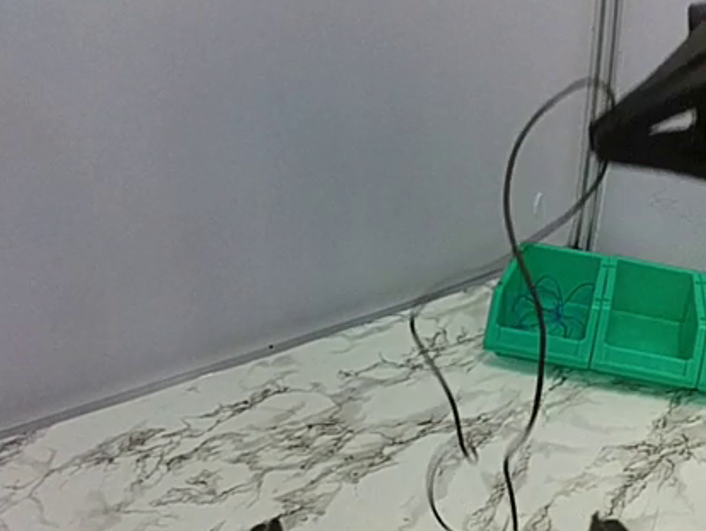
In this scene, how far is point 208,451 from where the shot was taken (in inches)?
20.97

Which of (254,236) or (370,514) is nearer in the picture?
(370,514)

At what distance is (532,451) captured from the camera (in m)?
0.51

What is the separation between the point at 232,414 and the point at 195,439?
0.05 m

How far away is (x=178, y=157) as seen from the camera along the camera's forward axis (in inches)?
22.12

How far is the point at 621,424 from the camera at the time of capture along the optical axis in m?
0.52

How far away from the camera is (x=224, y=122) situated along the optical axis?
0.57 meters

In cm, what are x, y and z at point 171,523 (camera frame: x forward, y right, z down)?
(45.3, -16.3, 22.1)

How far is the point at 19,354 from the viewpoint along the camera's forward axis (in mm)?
551

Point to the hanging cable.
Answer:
(539,309)

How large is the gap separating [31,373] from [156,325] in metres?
0.15

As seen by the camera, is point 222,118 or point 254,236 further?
point 254,236

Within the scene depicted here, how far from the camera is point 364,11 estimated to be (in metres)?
0.59

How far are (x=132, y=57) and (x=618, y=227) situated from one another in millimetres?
749

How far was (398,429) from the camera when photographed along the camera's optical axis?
551mm

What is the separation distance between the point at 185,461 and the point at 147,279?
0.643 ft

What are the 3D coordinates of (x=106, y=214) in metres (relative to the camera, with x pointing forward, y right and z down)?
(0.546, -0.250, -0.050)

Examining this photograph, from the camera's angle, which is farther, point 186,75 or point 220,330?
point 220,330
